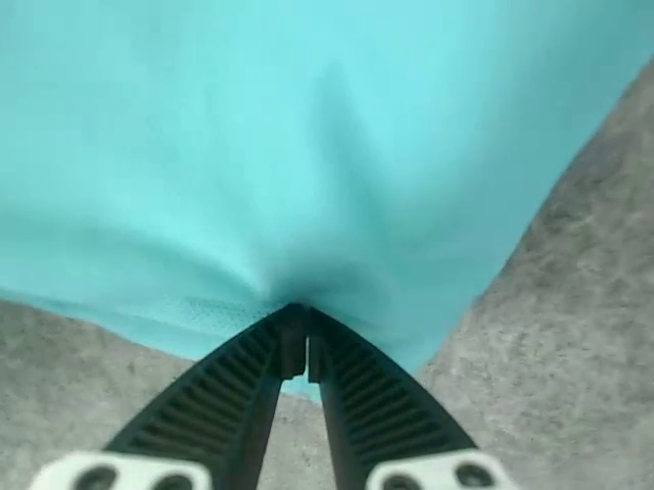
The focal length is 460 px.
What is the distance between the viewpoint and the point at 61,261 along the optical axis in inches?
5.22

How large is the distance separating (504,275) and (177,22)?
112 millimetres

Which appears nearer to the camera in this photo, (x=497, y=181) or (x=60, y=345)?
(x=497, y=181)

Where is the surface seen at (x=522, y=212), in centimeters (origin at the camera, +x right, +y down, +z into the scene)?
(5.5, -0.8, 12.9)

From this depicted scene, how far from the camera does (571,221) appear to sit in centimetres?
13.0

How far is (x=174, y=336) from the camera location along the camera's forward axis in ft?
0.46

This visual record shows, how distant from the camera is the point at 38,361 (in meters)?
0.16

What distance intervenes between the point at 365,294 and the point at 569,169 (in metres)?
0.07

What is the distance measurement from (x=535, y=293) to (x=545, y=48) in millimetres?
69

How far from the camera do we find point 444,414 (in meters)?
0.09

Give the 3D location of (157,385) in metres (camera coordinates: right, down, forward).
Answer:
(-0.058, 0.050, 0.161)

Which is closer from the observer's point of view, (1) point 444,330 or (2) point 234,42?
(2) point 234,42

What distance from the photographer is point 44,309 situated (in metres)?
0.15

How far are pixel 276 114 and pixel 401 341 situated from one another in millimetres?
77

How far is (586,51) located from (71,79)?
12.8 cm

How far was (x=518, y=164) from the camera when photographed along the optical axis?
12.4 cm

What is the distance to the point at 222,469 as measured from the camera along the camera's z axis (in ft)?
0.25

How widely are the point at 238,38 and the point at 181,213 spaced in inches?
1.93

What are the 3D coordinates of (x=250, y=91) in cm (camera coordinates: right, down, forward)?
(-1.9, -3.9, 12.0)

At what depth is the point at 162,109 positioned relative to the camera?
0.400ft
